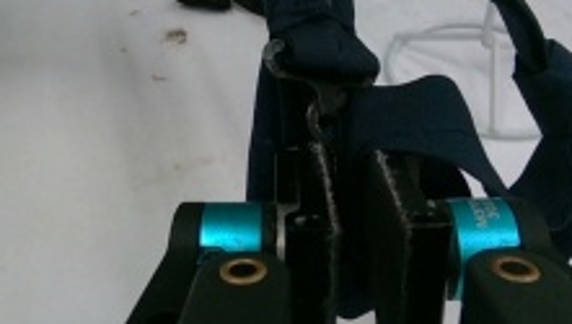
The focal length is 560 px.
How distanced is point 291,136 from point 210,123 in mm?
261

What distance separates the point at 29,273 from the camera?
0.889ft

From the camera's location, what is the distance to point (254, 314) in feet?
0.207

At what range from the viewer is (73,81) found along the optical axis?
38.5 centimetres

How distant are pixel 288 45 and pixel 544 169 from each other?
0.192 ft

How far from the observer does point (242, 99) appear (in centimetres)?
37.0

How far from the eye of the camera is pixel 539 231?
0.265 feet

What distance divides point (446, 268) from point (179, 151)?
267 mm

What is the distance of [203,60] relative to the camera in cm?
40.2

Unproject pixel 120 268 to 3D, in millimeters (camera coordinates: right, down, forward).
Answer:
(-80, 52, 272)

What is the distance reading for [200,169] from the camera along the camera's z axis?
321 mm

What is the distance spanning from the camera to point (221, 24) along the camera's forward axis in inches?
17.32

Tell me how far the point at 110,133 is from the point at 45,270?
10.2 cm

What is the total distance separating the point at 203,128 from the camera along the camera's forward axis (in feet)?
1.141

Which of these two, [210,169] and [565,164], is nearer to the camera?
[565,164]

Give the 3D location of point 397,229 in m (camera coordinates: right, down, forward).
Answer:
(0.016, 0.010, 0.082)

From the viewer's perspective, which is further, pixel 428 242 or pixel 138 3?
pixel 138 3

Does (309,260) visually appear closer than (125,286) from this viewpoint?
Yes

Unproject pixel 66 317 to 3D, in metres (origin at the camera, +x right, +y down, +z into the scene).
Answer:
(-0.100, 0.070, 0.253)

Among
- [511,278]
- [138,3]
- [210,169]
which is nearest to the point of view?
[511,278]

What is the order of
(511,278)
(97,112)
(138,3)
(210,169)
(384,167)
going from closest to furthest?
1. (511,278)
2. (384,167)
3. (210,169)
4. (97,112)
5. (138,3)

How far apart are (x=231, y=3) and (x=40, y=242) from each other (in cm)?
25.9
